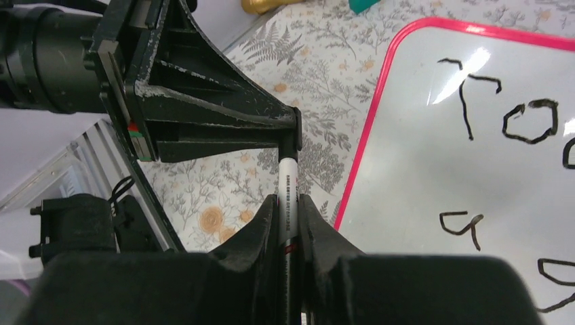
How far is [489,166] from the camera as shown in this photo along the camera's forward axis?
0.620 feet

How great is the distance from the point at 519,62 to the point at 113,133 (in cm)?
63.1

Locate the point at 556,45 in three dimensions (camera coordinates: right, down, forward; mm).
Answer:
(141, -64, 154)

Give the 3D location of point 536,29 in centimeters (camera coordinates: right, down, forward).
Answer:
(34.5, -19.1, 40.6)

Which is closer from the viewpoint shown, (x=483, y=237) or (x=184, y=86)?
(x=184, y=86)

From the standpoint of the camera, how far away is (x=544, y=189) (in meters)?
0.175

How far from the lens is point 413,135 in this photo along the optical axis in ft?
0.693

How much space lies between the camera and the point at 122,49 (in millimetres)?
137

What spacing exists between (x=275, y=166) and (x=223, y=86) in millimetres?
270

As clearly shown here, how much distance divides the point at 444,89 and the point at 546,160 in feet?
0.234

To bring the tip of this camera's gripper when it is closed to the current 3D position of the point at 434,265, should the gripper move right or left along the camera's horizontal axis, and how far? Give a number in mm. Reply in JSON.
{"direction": "right", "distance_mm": 17}

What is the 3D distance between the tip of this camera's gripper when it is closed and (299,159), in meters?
0.282

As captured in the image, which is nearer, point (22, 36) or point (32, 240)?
point (22, 36)

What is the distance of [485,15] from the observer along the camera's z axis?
44.0 cm

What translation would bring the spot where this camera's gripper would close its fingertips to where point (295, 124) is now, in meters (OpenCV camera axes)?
(0.004, -0.042, 0.021)

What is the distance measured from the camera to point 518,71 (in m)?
0.166

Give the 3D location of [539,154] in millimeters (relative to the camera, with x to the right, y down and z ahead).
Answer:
(147, -7, 171)

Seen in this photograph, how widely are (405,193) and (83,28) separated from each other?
9.27 inches

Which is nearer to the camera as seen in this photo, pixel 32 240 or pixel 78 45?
pixel 78 45

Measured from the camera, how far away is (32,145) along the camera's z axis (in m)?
0.548

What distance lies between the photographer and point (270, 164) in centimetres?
43.9

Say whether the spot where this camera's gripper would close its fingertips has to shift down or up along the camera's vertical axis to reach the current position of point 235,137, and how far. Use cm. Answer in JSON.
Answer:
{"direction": "up", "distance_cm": 3.5}

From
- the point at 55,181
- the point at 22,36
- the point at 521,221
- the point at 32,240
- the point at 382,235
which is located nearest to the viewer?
the point at 22,36

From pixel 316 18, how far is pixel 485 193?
1.490 feet

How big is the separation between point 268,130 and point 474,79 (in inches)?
5.14

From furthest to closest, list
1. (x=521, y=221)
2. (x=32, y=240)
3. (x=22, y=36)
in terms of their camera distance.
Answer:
(x=32, y=240)
(x=521, y=221)
(x=22, y=36)

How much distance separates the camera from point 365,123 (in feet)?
0.751
